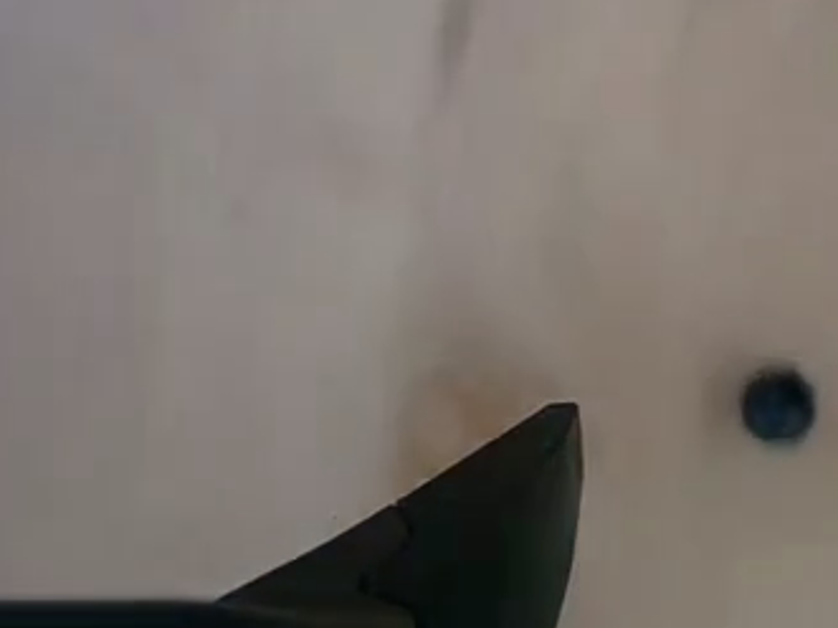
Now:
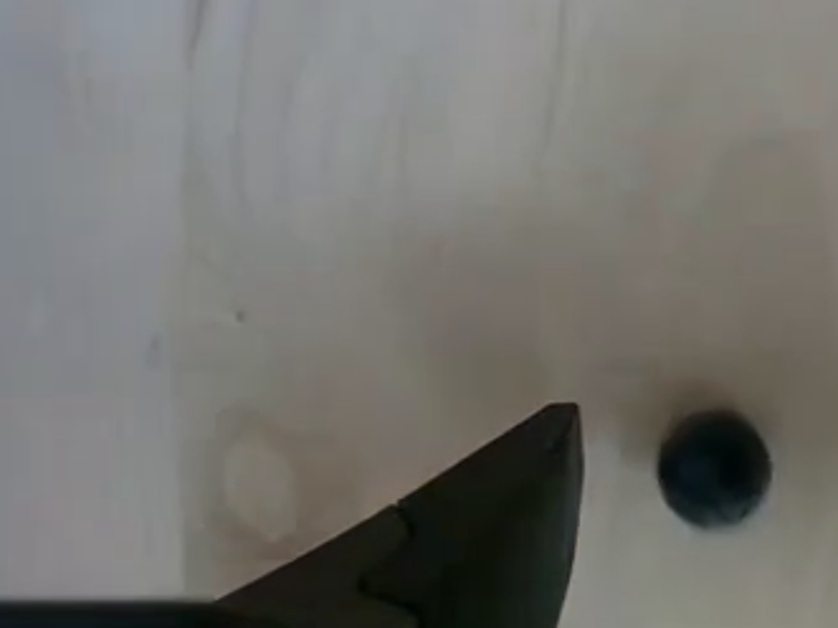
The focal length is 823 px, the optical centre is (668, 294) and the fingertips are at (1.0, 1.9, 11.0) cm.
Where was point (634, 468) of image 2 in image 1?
[719, 400]
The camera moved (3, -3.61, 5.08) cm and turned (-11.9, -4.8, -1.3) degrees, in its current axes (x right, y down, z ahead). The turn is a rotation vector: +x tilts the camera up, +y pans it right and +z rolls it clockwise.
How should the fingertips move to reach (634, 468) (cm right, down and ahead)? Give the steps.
Same point in image 1: (719, 400)
Lens distortion: small
With the camera's turn undone = (719, 400) rotated by (11.9, 4.8, 1.3) degrees = (788, 230)
Shift in y = 230 − 468 = -238 px
Pixels from centre = 230 − 294 = -64 px
Depth = (focal length × move down − pixels from centre × move ahead) / shift = (823 × (-3.61) − (-64) × 5.08) / (-238) = (-2971.03 − (-325.12)) / (-238) = -2645.91 / (-238) = 11.1 cm
Right of the camera = (x − centre x) × depth / focal length = (634 − 668) × 11.1 / 823 = -0.5 cm
Down from the camera = (y − centre y) × depth / focal length = (468 − 294) × 11.1 / 823 = 2.3 cm
Offset = (right, down, depth) − fingertips = (-0.5, 2.3, 11.1) − (1.0, 1.9, 11.0) = (-1.5, 0.4, 0.1) cm
If I closed now, would that point be between the fingertips? yes
